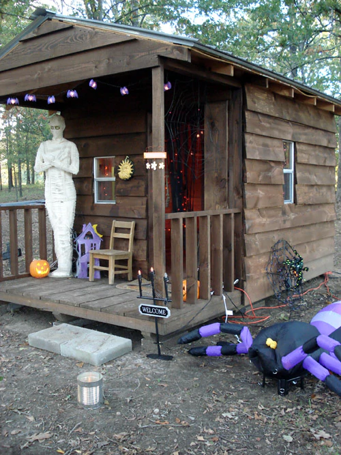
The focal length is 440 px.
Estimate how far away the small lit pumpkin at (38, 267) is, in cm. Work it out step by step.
Edge pixels: (29, 269), (50, 268)
Actual size ≈ 31.3 cm
Size in the image = sqrt((50 - 29)^2 + (269 - 268)^2) = 21 px
Distance from the camera = focal length * actual size / size in the image = 440 * 31.3 / 21 = 655.8 cm
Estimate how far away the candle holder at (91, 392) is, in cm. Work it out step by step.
Edge pixels: (90, 371), (90, 408)
Actual size ≈ 28.5 cm
Size in the image = 408 - 371 = 37 px
Distance from the camera = focal length * actual size / size in the image = 440 * 28.5 / 37 = 338.9 cm
